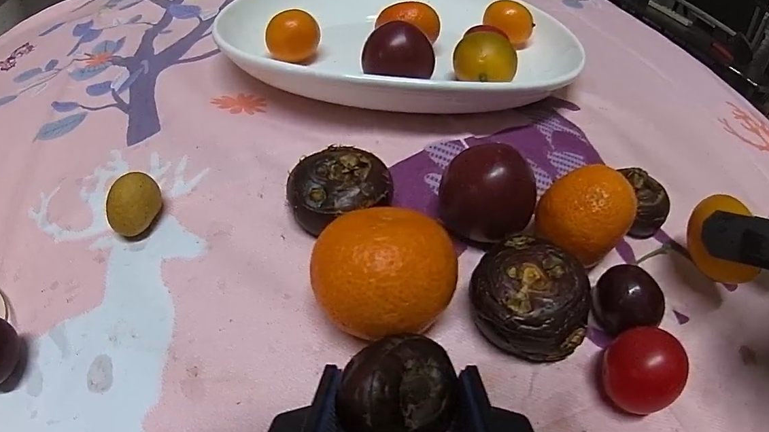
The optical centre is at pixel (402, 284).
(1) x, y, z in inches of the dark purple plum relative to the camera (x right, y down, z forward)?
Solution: (1.3, -1.2, 5.8)
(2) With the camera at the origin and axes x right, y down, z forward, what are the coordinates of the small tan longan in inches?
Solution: (-4.3, -1.2, 5.8)
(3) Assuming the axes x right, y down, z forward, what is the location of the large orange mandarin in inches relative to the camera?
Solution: (-0.2, -0.1, 4.5)
